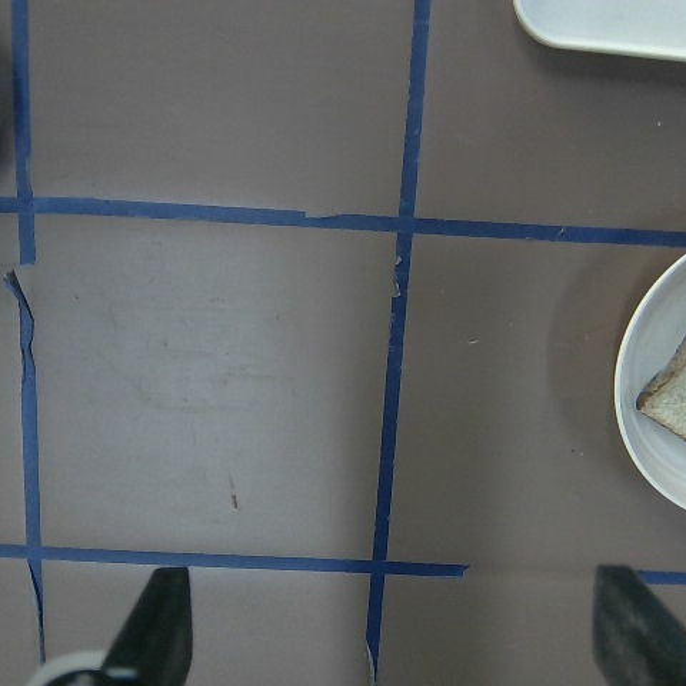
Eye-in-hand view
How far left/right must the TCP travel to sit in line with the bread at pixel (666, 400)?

My estimate is 202 mm right.

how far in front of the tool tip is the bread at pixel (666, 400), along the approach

275 mm along the approach axis.

